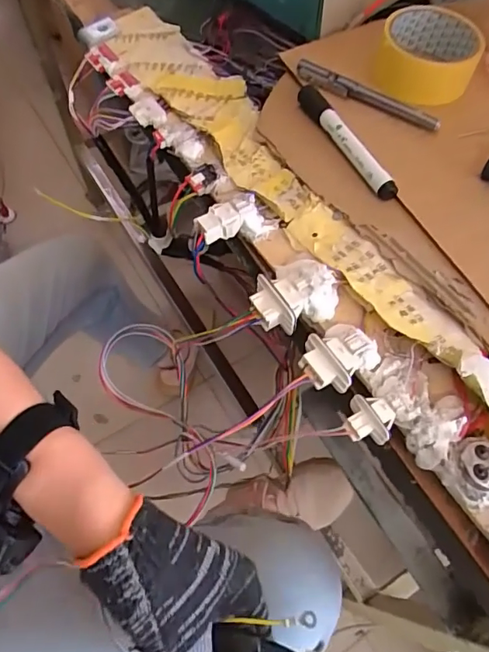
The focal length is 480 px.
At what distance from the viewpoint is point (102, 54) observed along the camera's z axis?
18.42 inches

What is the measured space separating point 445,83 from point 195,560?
433mm

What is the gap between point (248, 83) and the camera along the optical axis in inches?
17.74

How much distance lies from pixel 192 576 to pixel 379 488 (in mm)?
262

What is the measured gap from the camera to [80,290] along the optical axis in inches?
28.66

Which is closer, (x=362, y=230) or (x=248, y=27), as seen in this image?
(x=362, y=230)

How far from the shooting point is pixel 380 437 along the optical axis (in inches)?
11.65

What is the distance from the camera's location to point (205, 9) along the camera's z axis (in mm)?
537

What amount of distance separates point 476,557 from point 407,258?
201 millimetres

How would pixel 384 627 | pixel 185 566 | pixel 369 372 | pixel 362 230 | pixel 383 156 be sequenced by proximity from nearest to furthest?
1. pixel 185 566
2. pixel 369 372
3. pixel 362 230
4. pixel 383 156
5. pixel 384 627

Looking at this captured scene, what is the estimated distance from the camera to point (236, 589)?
28.2 centimetres

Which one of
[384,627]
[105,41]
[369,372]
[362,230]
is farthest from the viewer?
[384,627]

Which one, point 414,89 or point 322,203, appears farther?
point 414,89

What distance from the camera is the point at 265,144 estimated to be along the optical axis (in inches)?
16.11

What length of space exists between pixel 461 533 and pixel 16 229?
187.7 cm

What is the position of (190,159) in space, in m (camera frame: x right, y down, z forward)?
(-0.046, -0.143, 0.412)

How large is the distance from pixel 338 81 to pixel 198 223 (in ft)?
0.66

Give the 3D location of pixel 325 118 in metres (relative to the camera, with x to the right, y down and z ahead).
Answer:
(0.070, -0.180, 0.411)

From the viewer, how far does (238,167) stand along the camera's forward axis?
15.84 inches

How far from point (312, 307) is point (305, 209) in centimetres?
8.9

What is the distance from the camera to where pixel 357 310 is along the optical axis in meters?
0.34

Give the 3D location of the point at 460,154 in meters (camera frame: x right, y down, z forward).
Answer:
(0.190, -0.150, 0.415)

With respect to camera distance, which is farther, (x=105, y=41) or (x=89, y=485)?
(x=105, y=41)
